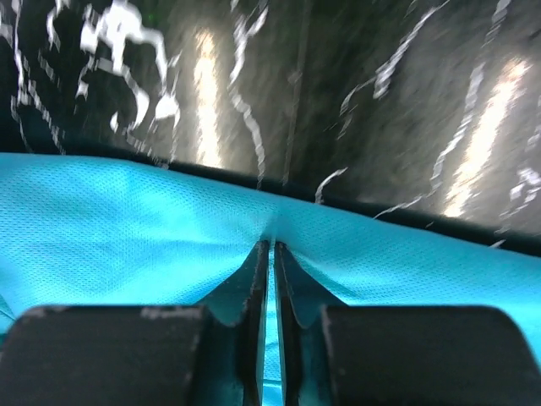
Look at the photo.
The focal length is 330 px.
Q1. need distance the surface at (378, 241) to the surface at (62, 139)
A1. About 141 mm.

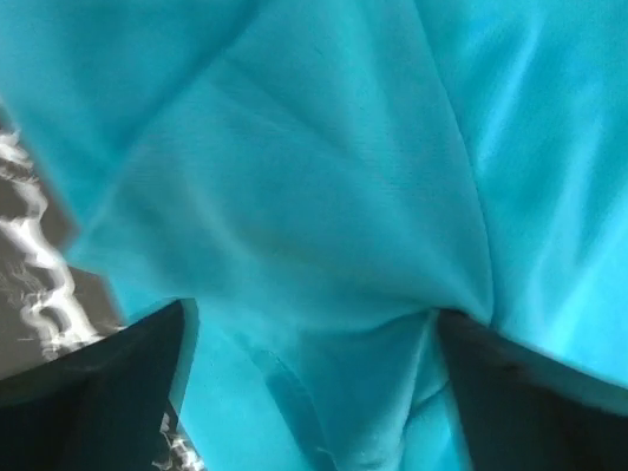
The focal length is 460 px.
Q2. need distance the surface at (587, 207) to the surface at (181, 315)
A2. About 120 mm.

